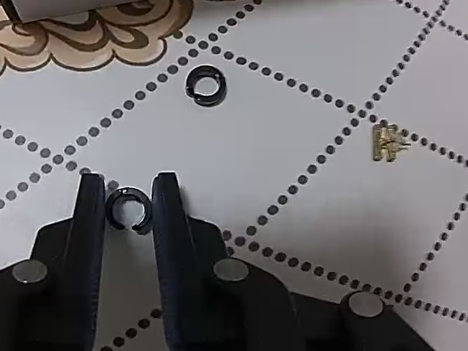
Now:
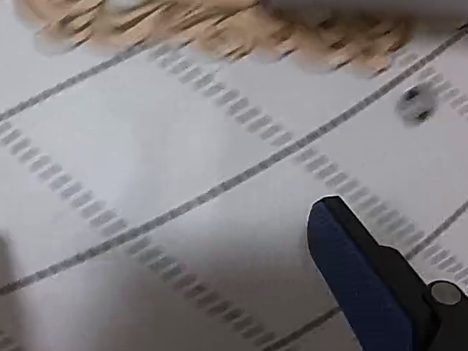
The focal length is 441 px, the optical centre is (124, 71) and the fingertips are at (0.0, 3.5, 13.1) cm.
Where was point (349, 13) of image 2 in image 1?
[108, 9]
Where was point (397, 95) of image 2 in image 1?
[178, 82]
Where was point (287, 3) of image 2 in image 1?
[32, 15]
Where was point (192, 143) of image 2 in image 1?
out of view
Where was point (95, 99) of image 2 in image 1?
out of view
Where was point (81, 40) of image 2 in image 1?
out of view
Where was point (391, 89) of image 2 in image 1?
[167, 78]
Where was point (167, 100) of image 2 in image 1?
out of view
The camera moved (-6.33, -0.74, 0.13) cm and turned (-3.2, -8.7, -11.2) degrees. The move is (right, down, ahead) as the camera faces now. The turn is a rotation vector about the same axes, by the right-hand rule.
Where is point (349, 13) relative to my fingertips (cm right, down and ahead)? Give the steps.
In image 1: (108, 9)
Lens distortion: too large to triangulate
Depth ≈ 15.0 cm
Right of the camera ≈ 8.5 cm
Down from the camera ≈ -2.2 cm
From the fingertips = (right, down, depth) - fingertips = (8.5, -2.2, 15.0) - (0.0, 3.5, 13.1) = (8.5, -5.7, 1.9) cm
Between the fingers? no
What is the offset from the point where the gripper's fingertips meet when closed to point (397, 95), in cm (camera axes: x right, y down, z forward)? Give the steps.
In image 1: (178, 82)
Lens distortion: too large to triangulate
Depth ≈ 14.3 cm
Right of the camera ≈ 10.2 cm
Down from the camera ≈ 0.9 cm
From the fingertips = (right, down, depth) - fingertips = (10.2, 0.9, 14.3) - (0.0, 3.5, 13.1) = (10.2, -2.6, 1.2) cm
Between the fingers? no
